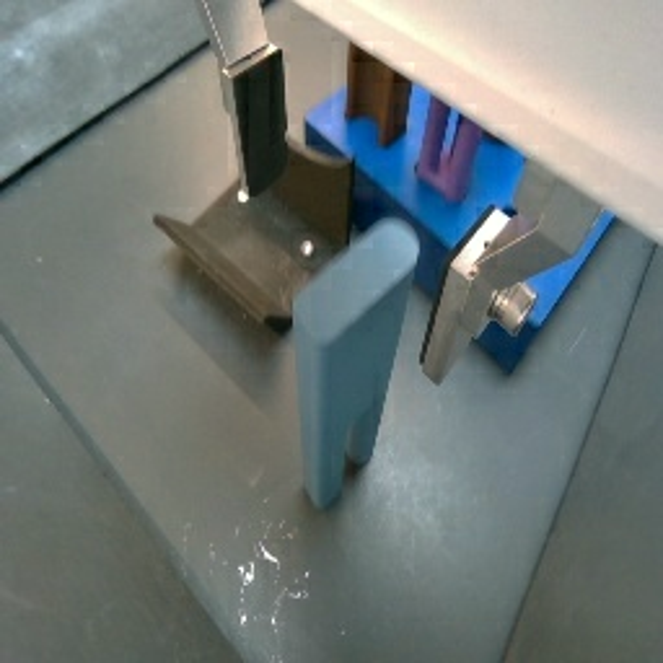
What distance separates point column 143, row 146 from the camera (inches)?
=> Looks like 16.1 inches.
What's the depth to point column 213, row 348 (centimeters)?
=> About 31.0 centimeters.
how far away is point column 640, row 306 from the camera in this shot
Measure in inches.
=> Point column 640, row 306 sits about 12.4 inches away.
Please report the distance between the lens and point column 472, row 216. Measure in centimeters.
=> Looks like 30.1 centimeters.
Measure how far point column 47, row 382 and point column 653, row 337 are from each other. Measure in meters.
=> Approximately 0.444 meters.
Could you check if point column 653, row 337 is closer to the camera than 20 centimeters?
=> no
